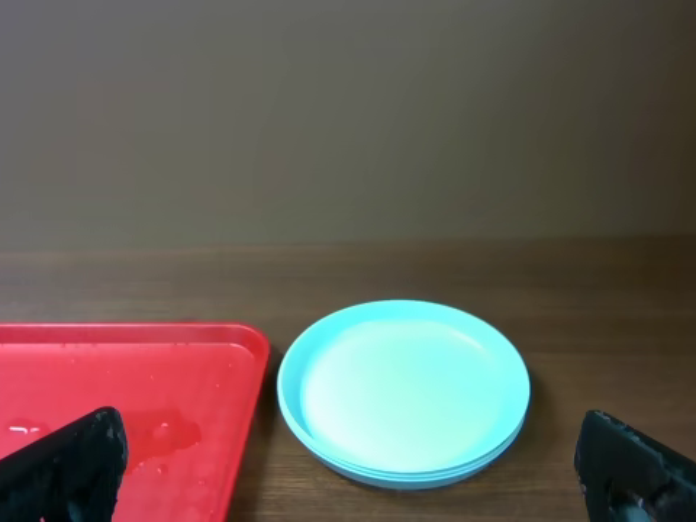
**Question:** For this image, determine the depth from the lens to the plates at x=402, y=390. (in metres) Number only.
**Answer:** 0.362

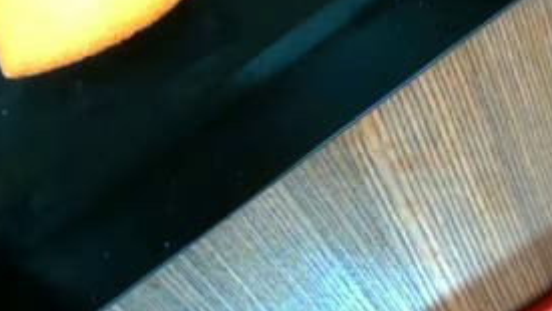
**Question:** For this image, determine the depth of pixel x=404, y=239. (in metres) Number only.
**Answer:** 0.243

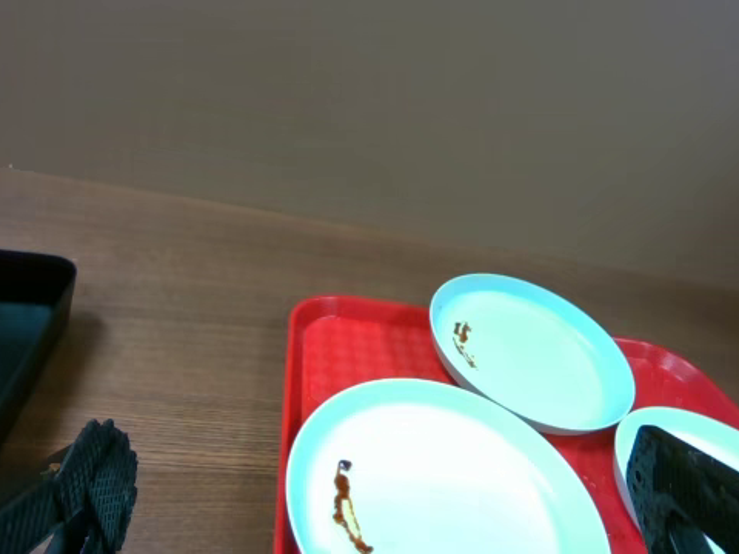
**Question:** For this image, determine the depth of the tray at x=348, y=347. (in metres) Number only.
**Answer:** 0.412

